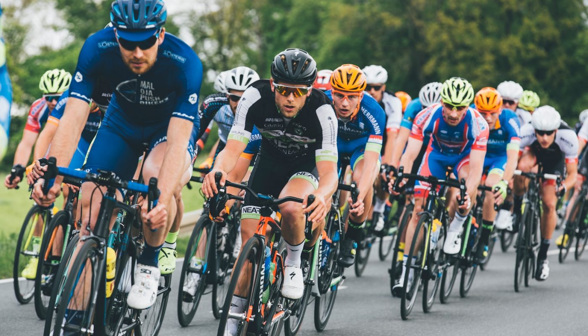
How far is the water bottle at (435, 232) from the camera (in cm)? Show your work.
Opposite edges: (437, 218), (433, 249)
Physical span ≈ 32.6 cm
Span in pixels = √((437 - 433)² + (249 - 218)²) = 31 px
Focal length ≈ 1570 px
Distance = focal length × physical span / span in pixels = 1570 × 32.6 / 31 = 1651.0 cm
